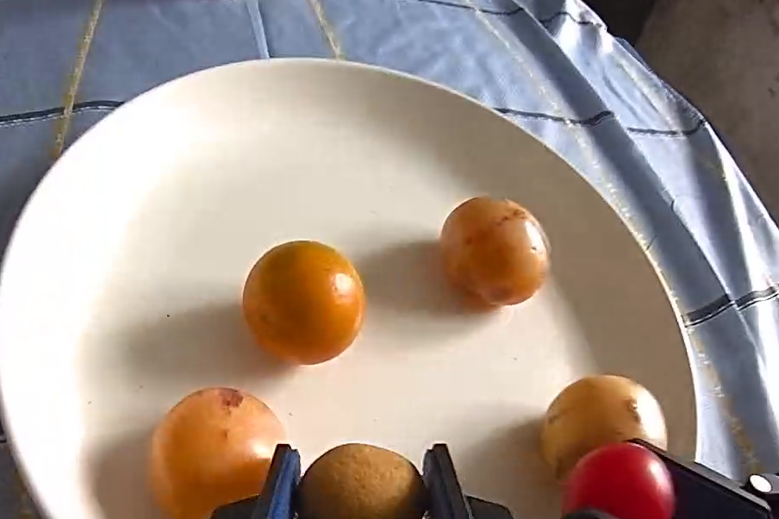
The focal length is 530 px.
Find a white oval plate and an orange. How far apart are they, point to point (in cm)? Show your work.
White oval plate: pixel (134, 246), depth ≈ 17.5 cm
Orange: pixel (302, 294), depth ≈ 15.1 cm
Offset in the image plane ≈ 6.7 cm
Depth offset = 17.5 − 15.1 = 2.4 cm
Total distance = √(offset in the image plane² + depth offset²) = √(6.7² + 2.4²) = 7.1 cm
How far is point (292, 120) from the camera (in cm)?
22.3
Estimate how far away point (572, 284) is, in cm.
23.0
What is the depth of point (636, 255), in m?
0.221
